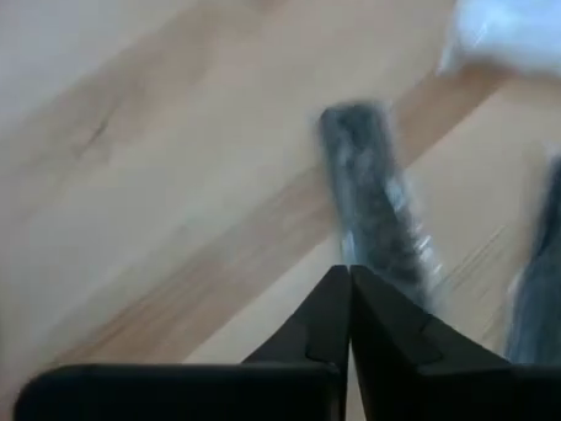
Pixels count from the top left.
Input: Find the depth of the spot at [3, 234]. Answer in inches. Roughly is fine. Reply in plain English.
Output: From the viewpoint of this photo, the spot at [3, 234] is 7 in away.
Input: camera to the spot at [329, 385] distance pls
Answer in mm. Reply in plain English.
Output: The spot at [329, 385] is at a depth of 34 mm.
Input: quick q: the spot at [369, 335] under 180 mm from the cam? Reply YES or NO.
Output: YES.
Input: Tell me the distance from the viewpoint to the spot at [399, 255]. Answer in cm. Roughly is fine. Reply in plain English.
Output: From the lens, the spot at [399, 255] is about 16 cm away.
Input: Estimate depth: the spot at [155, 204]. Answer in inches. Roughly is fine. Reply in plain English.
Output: The spot at [155, 204] is at a depth of 7 in.
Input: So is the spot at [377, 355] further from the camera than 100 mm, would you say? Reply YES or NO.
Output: NO.
